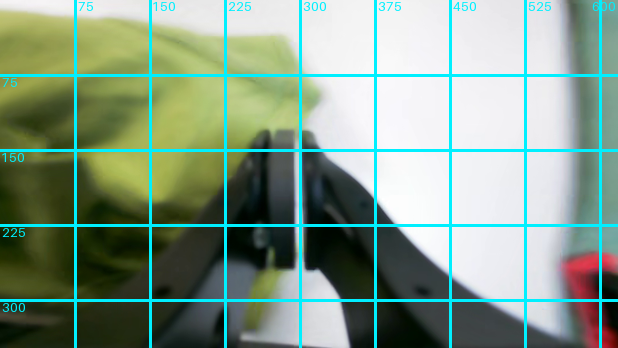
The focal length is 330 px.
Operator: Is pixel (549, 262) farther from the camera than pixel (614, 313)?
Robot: yes
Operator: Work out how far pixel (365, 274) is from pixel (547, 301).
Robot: 7.8 inches
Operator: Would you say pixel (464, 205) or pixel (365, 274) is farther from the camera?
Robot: pixel (464, 205)
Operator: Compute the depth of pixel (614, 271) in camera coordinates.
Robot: 7.5 inches
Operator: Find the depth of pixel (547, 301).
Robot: 8.0 inches
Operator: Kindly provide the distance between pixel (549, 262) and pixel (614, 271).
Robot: 1.2 inches
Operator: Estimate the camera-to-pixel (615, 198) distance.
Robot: 8.4 inches
